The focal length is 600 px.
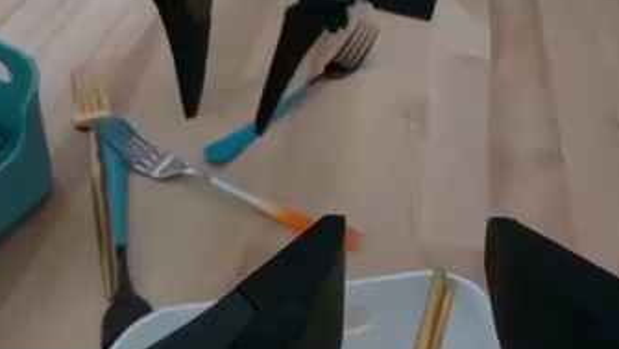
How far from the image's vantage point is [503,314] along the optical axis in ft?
0.305

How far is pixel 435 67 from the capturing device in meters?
0.458

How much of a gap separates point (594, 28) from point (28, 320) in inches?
18.66

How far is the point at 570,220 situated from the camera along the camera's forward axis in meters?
0.350

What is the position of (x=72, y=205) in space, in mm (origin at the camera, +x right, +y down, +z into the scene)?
(-137, 18, 365)

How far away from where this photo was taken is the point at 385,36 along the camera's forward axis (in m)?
0.489

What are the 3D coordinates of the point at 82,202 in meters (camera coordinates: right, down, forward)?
(-0.132, 0.016, 0.366)

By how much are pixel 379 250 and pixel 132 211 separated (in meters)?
0.146

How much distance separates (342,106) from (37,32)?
0.256 metres

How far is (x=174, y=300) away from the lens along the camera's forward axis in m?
0.319

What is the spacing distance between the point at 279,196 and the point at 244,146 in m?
0.050

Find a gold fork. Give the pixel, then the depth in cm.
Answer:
[87, 122], 41.1 cm

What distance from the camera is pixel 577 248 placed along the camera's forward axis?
336mm

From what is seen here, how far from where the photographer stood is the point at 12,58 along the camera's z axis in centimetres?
33.8

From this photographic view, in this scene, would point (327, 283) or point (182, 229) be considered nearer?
point (327, 283)

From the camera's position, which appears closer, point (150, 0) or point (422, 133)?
point (422, 133)

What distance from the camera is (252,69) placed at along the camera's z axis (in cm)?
45.6
